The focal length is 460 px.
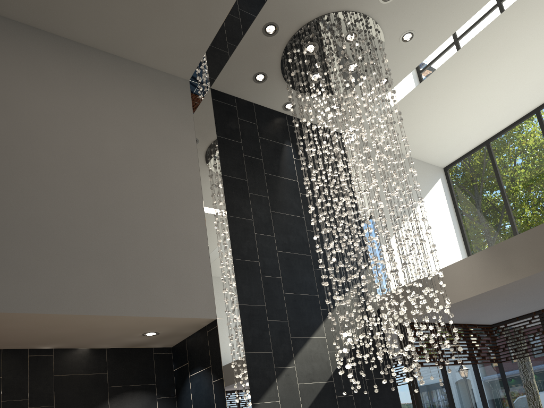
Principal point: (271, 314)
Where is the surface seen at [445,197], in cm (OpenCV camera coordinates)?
(321, -216, 846)

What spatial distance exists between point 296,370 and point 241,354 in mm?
740

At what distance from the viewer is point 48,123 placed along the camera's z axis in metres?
4.55

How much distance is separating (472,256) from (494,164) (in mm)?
3183

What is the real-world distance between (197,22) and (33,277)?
10.8 feet

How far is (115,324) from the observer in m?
4.61

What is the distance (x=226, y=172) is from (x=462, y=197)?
491cm

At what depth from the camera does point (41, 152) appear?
14.5ft

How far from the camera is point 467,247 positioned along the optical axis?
827 cm

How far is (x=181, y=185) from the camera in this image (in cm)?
523

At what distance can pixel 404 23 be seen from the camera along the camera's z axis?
213 inches

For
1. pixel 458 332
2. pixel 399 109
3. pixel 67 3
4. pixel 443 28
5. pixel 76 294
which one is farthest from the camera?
pixel 458 332

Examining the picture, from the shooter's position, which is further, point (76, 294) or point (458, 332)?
point (458, 332)

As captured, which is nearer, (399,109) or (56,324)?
(56,324)

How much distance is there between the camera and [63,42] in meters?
4.93

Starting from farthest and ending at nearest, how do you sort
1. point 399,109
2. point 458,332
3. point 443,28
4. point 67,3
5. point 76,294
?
1. point 458,332
2. point 399,109
3. point 443,28
4. point 67,3
5. point 76,294

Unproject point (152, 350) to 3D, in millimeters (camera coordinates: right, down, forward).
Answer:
(-1512, 467, 5808)

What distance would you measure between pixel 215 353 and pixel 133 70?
11.3 ft

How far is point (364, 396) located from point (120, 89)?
4.64 m

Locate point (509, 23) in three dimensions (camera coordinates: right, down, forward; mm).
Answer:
(2915, -3575, 5629)

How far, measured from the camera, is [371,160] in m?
4.92

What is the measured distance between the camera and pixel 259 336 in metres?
5.20

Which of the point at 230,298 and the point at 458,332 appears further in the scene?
the point at 458,332
